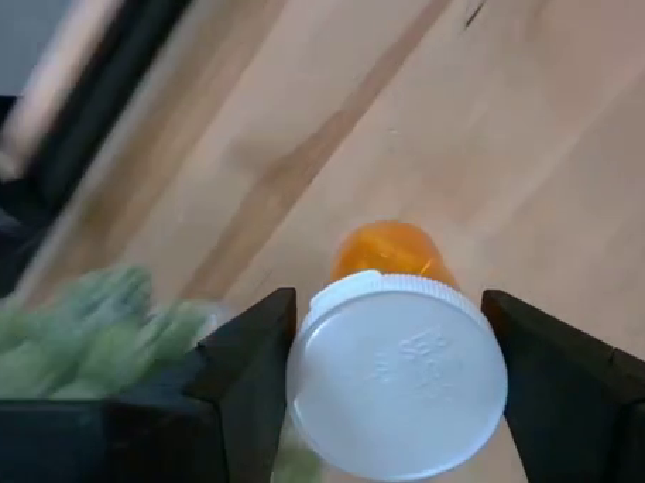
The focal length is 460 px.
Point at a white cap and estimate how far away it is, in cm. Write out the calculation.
Pixel: (394, 377)
Edge pixels: (287, 376), (507, 376)
Apparent size = 507 - 287 = 220 px
True size ≈ 4.3 cm
Depth = focal length × true size / apparent size = 460 × 4.3 / 220 = 9.0 cm
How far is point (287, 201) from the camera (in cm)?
22.4
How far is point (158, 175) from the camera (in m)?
0.224
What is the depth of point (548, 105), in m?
0.208
